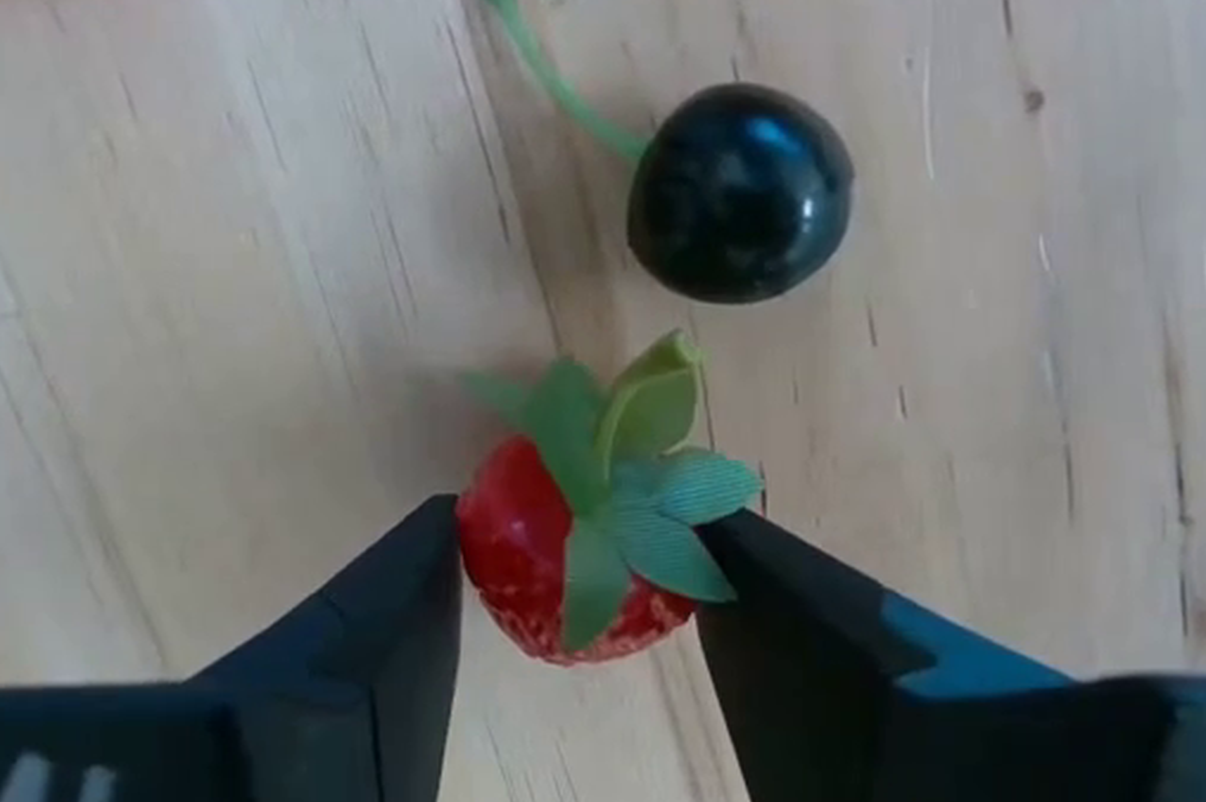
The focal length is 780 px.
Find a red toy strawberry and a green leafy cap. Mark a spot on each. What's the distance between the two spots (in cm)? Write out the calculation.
Red toy strawberry: at (589, 497), depth ≈ 9.2 cm
Green leafy cap: at (649, 487), depth ≈ 9.3 cm
Difference in the image plane ≈ 0.7 cm
Depth difference = 9.3 - 9.2 = 0.1 cm
Total distance = √(difference in the image plane² + depth difference²) = √(0.7² + 0.1²) = 0.7 cm
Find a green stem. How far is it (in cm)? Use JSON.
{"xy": [597, 124], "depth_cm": 9.7}
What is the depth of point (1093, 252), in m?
0.095
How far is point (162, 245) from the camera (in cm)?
10.7
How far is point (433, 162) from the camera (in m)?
0.100
